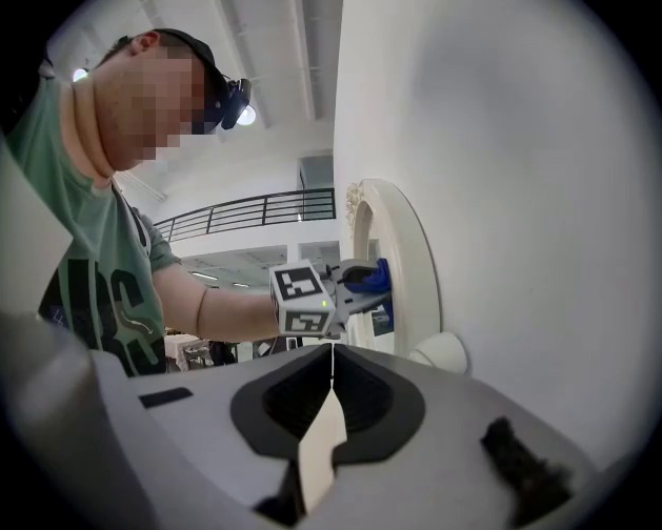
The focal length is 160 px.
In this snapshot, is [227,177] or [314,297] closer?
[314,297]

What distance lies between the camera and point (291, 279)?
7.42 inches

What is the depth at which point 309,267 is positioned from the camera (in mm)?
205

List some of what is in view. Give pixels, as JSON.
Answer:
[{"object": "white wall", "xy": [519, 156]}, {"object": "mirror", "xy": [408, 261]}, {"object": "cloth", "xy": [373, 277]}]

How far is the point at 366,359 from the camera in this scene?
81mm

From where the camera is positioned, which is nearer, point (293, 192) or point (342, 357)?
point (342, 357)

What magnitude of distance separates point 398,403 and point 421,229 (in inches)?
8.41

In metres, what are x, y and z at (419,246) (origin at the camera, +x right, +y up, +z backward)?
(0.117, 0.025, -0.194)

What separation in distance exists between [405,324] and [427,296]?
0.144 feet

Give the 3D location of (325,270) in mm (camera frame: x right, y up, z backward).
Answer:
(-7, -8, -223)

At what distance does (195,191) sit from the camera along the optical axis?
3.334 metres

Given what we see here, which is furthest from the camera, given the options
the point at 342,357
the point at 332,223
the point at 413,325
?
the point at 332,223

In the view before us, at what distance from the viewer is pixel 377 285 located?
214 millimetres

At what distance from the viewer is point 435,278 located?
0.589 feet

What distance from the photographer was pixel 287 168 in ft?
11.194

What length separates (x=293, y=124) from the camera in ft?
10.999

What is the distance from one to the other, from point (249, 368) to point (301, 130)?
16.009ft

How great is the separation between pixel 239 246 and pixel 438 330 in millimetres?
3518
